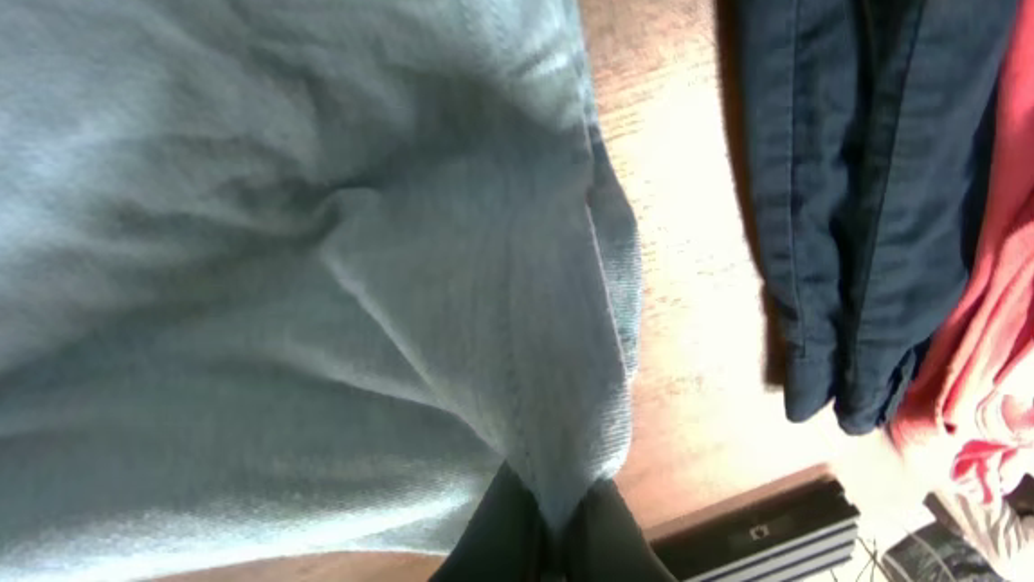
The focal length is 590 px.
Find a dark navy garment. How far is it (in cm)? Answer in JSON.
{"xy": [876, 11], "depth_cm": 13.2}
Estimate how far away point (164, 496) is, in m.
0.164
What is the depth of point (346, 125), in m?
0.137
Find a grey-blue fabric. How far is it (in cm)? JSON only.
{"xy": [308, 247], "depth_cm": 14.9}
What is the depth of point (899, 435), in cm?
27.5
